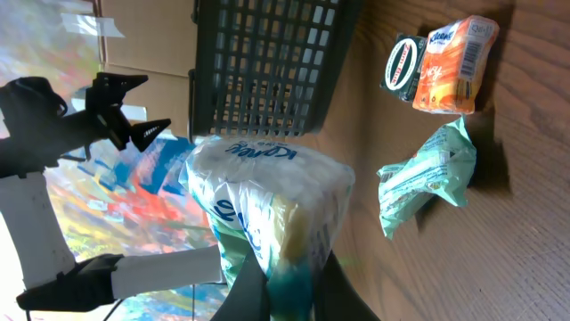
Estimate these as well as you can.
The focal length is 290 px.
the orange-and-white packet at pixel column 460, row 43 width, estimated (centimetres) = 5.1
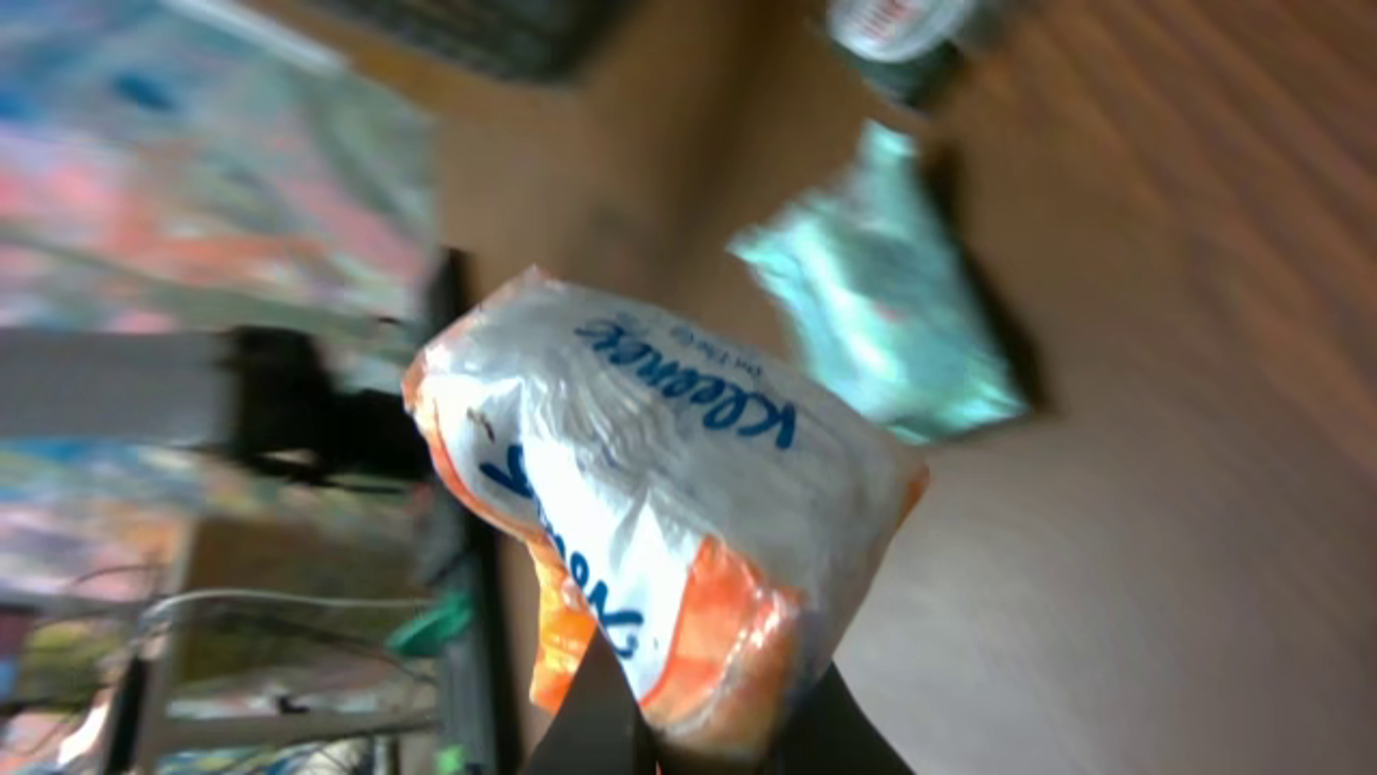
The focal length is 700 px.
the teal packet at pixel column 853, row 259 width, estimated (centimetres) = 6.5
